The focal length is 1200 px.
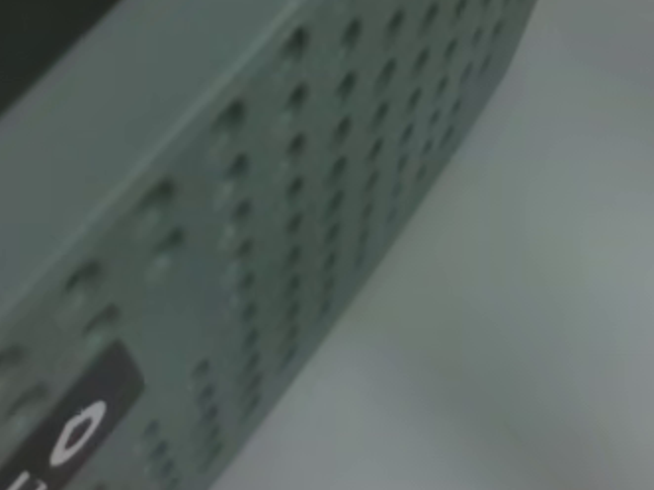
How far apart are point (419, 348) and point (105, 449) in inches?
4.15

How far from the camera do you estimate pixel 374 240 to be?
222 mm

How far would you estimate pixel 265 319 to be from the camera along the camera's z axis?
17.7cm

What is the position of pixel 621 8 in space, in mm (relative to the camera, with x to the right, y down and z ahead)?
(66, -53, 273)

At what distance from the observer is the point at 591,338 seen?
0.794ft

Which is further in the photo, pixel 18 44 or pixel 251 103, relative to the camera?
pixel 18 44

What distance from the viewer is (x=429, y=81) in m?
0.18

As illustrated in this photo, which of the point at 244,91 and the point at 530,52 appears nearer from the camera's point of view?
the point at 244,91

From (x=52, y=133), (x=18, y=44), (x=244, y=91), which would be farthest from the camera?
(x=18, y=44)

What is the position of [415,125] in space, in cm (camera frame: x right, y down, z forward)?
(1.4, -1.9, 19.0)

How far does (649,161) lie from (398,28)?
127mm

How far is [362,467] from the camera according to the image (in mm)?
230

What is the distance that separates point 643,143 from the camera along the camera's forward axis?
260mm

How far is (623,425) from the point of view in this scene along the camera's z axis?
235mm

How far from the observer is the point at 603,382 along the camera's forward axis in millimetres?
239

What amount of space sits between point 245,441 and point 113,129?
150 mm

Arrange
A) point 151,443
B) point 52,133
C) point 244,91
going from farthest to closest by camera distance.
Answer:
point 151,443
point 244,91
point 52,133

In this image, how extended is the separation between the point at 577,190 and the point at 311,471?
0.271ft

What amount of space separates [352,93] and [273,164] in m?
0.02

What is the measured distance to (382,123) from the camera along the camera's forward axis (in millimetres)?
168

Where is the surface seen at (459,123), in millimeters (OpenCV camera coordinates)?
(25, -23, 231)

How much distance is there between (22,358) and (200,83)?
0.114ft

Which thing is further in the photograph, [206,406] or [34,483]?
[206,406]
